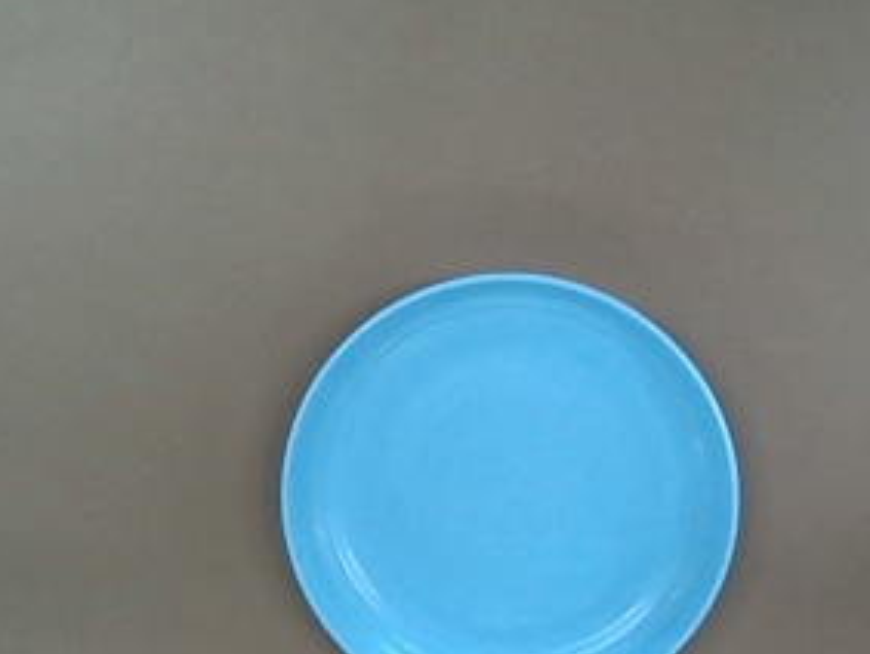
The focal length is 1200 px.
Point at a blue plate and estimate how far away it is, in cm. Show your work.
Location: (510, 479)
Endpoints: (285, 498), (738, 498)
Size in the image = 738 - 285 = 453 px
Physical size ≈ 19.9 cm
Distance = focal length * physical size / size in the image = 1200 * 19.9 / 453 = 52.7 cm
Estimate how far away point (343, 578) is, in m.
0.541
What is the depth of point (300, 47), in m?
0.509
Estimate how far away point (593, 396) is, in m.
0.529
